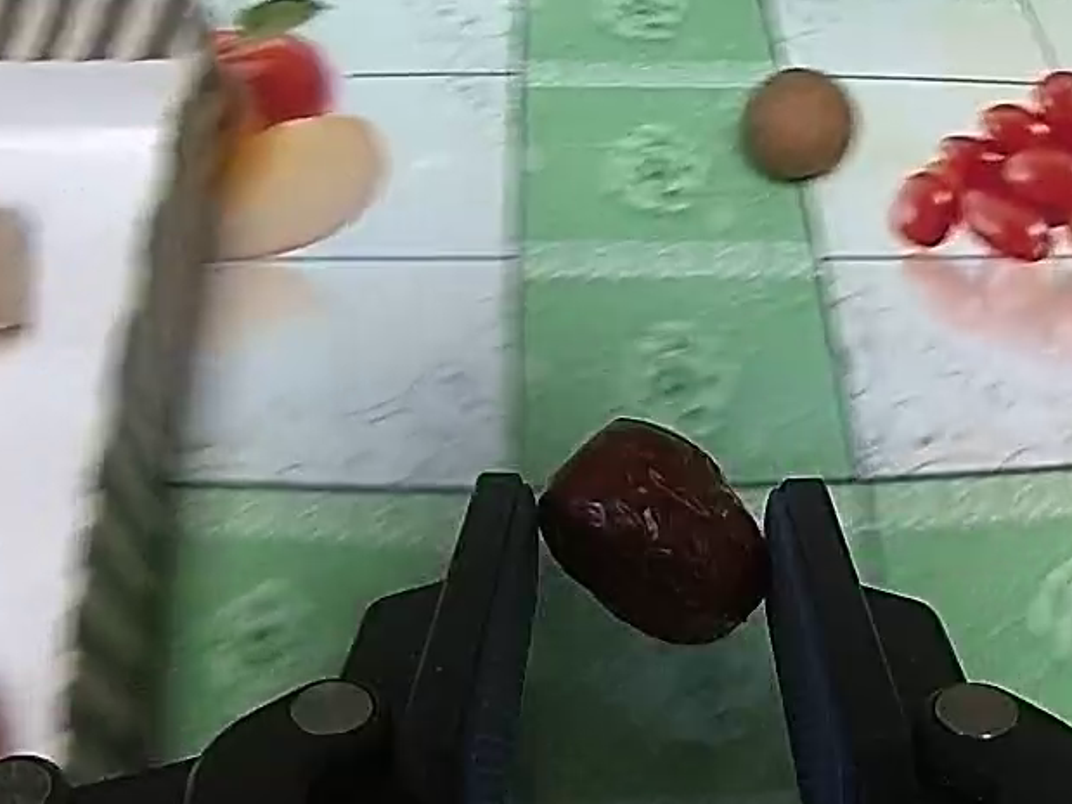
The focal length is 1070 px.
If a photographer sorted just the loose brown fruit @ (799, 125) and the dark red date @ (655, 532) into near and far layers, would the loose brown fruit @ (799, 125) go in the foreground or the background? The background
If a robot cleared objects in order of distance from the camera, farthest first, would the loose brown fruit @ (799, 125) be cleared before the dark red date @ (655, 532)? Yes
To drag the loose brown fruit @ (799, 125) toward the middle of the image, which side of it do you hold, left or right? Left
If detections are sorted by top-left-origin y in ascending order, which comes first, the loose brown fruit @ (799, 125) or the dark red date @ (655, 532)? The loose brown fruit
